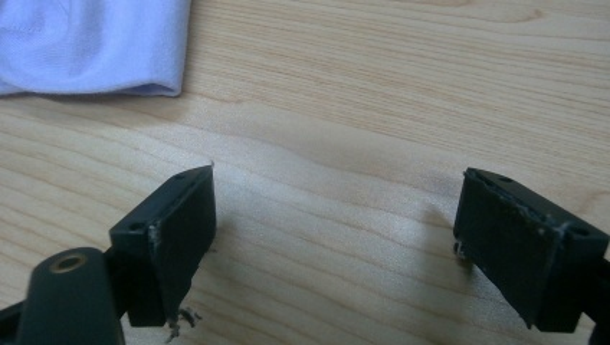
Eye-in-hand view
### If I'm looking through this camera, how far away is the sock located at (92,43)? Report lengths in cm.
about 12.6 cm

### Which of pixel (544,299) and pixel (246,210) is at the front, depth-wise?
pixel (544,299)

### At what distance from the camera does pixel (75,53) appear? Report lengths in cm.
about 12.4 cm

### The sock located at (92,43) and pixel (246,210): distance? Report lengths in cm.
about 9.6 cm

### Please determine how far apart pixel (222,157) and pixel (75,53) are. Report lengths in cm.
about 7.5 cm

### Give me the depth of pixel (541,281). Report lengths in cm.
about 6.2 cm

### I want to know how far pixel (399,157) is from the camera. Report lengths in cm.
about 11.5 cm

